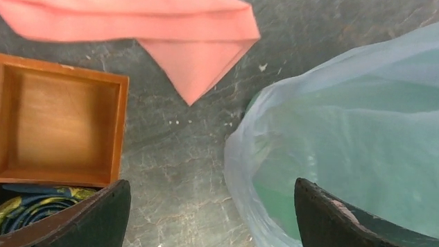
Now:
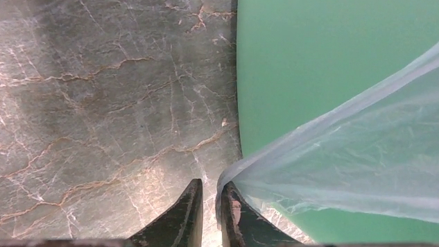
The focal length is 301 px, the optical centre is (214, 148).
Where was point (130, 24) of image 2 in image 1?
[194, 143]
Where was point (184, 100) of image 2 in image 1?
[217, 176]
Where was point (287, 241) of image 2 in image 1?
on the gripper
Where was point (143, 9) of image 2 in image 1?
[200, 137]
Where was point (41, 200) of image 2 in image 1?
[149, 221]
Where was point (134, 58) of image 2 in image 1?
[195, 157]
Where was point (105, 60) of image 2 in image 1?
[182, 158]
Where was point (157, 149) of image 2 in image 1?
[203, 200]
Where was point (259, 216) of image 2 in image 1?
on the gripper
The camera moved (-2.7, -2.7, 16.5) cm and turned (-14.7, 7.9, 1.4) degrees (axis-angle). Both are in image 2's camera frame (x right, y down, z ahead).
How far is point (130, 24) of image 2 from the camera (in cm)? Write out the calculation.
In image 1: (194, 143)
Lens distortion: small
With the camera's turn undone = (194, 143) rotated by (14.7, -7.9, -1.4) degrees = (149, 64)
Parallax in y = 64 − 24 = 40 px
Pixels from centre = 64 − 148 = -84 px
Depth = (focal length × move down − pixels from centre × move ahead) / parallax = (301 × (-2.7) − (-84) × 16.5) / 40 = (-812.7 − (-1386)) / 40 = 573.3 / 40 = 14.3 cm
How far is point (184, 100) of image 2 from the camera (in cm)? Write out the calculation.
In image 1: (217, 176)
Lens distortion: small
With the camera's turn undone = (217, 176) rotated by (14.7, -7.9, -1.4) degrees = (175, 98)
Parallax in x = 175 − 184 = -9 px, too small to triangulate
Depth ≈ 16.2 cm
